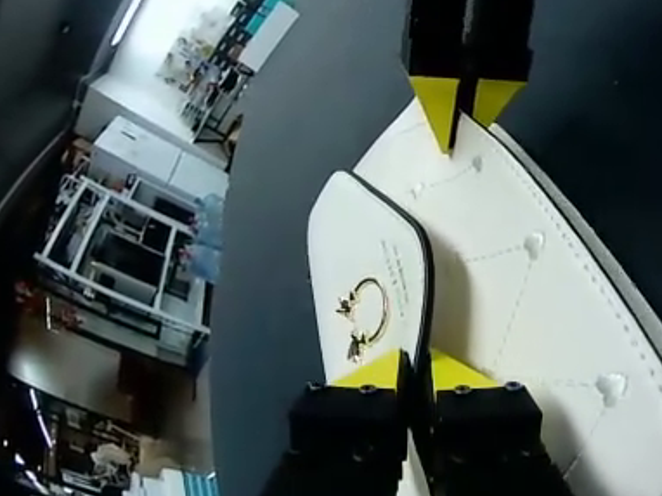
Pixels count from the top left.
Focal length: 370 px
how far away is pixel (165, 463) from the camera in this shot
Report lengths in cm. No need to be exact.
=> 349
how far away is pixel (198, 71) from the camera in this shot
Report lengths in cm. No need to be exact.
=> 514
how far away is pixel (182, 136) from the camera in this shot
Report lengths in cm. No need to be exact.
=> 508
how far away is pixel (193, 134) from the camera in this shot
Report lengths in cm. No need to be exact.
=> 527
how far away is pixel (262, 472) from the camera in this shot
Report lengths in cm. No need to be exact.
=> 28
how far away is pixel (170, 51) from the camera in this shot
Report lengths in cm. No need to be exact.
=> 487
